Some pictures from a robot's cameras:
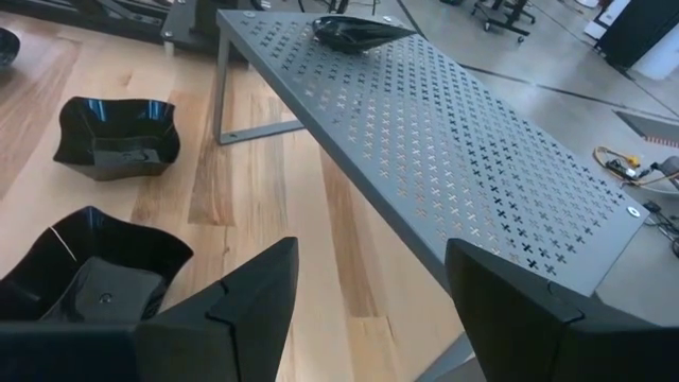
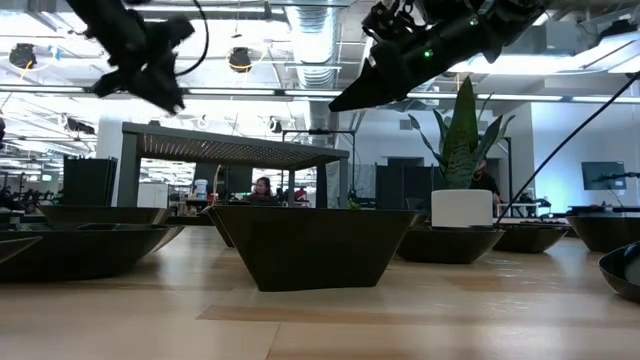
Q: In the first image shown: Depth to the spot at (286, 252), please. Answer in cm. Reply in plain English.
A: That's 9.4 cm.
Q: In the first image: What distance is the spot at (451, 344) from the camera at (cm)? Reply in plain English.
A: It's 30.0 cm away.
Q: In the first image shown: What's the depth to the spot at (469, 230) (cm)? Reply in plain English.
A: The camera is 19.5 cm from the spot at (469, 230).
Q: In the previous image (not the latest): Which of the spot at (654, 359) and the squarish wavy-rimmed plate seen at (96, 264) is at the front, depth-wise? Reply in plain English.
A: The spot at (654, 359).
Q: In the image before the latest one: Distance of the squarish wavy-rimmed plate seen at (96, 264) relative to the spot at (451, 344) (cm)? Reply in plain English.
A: Around 29.0 cm.
